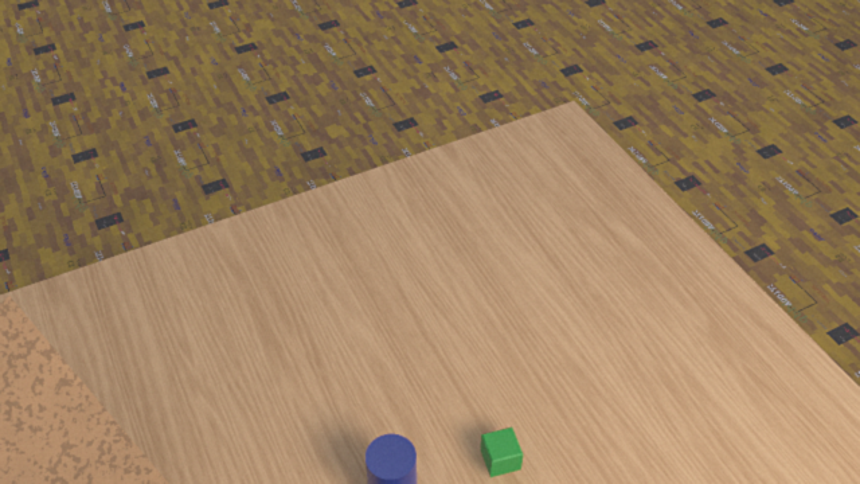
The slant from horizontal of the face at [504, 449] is 1 deg.
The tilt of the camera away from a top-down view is 43 deg.
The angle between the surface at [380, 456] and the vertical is 90 deg.
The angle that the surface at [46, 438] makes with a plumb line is 30 deg.
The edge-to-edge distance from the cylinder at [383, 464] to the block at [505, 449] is 2.0 in.
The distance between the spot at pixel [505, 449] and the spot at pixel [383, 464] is 3.4 in.
